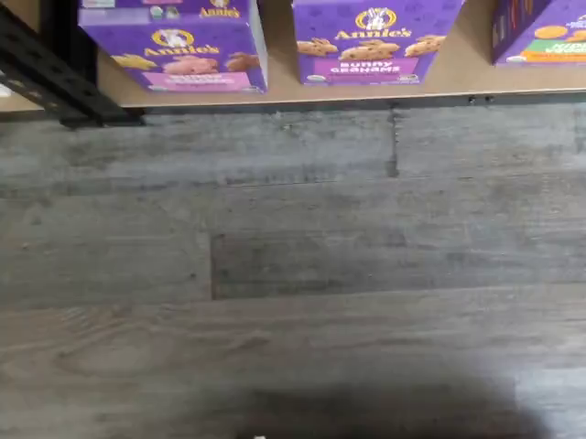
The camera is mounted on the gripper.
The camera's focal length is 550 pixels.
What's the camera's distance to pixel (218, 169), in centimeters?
70.9
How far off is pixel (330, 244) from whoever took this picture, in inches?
27.3
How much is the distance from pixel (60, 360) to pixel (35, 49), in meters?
0.395
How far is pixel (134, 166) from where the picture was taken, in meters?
0.714
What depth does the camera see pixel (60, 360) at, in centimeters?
69.5
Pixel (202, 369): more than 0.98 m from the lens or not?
no
